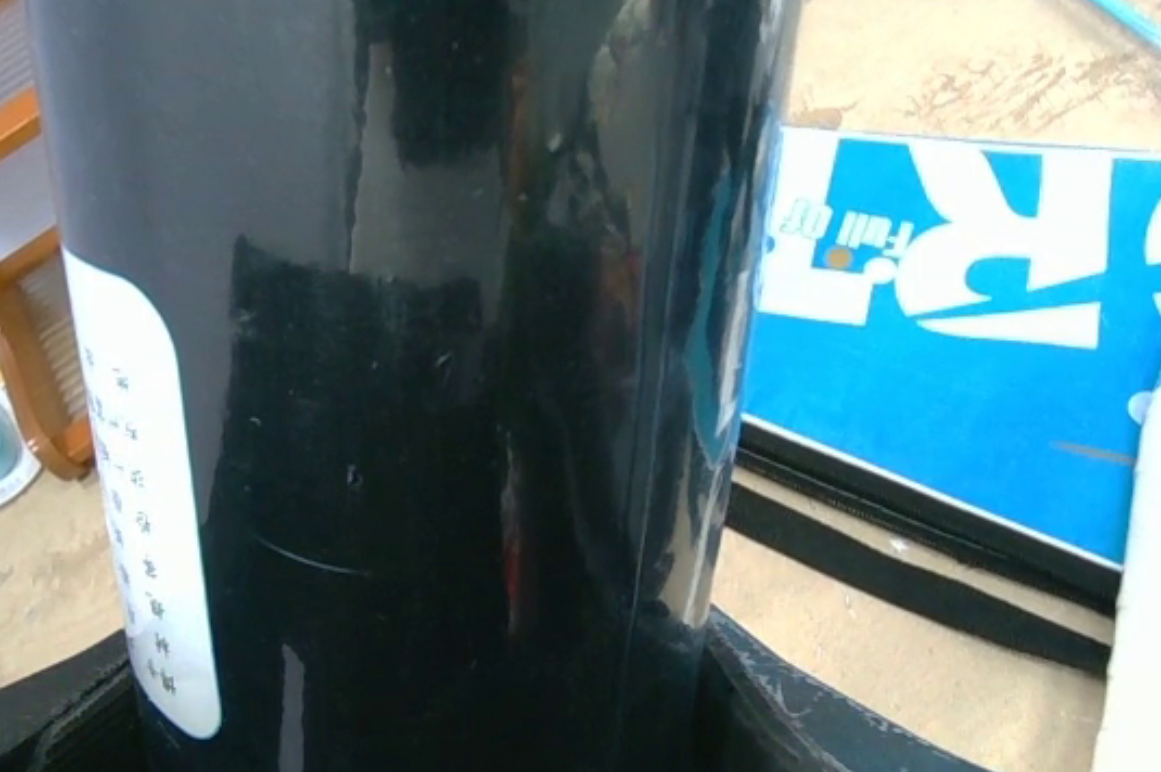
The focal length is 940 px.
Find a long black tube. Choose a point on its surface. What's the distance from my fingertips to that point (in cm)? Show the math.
Where the fingertips would meet: at (453, 607), depth ≈ 14.8 cm
Long black tube: at (409, 126), depth ≈ 6.1 cm
Ahead = object depth - fingertip depth = 6.1 - 14.8 = -8.7 cm
Right of the fingertips ≈ 0.2 cm
Down from the fingertips ≈ -4.6 cm
Total distance = √(ahead² + right² + down²) = √((-8.7)² + 0.2² + (-4.6)²) = 9.8 cm
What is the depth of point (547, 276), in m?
0.067
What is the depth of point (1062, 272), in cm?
38.8
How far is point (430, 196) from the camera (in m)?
0.063
